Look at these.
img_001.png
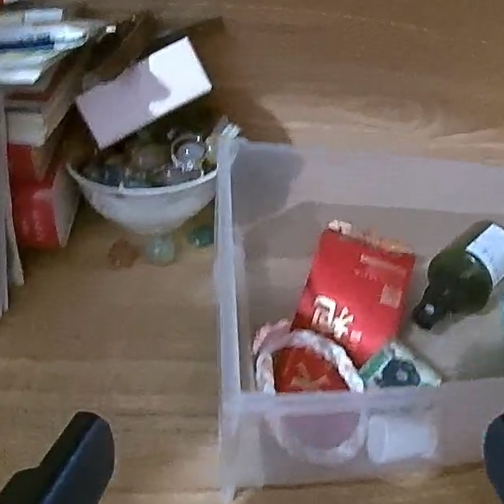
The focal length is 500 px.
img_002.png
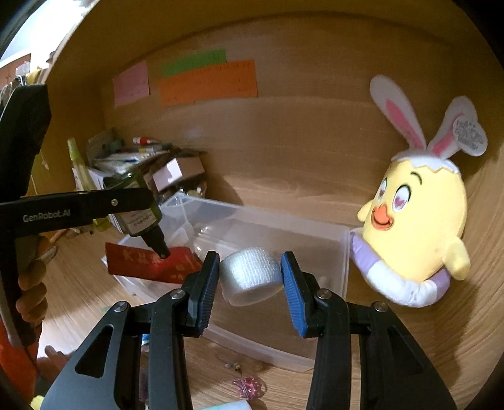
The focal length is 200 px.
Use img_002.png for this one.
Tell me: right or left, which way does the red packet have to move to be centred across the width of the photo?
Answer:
right
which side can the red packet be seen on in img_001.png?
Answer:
right
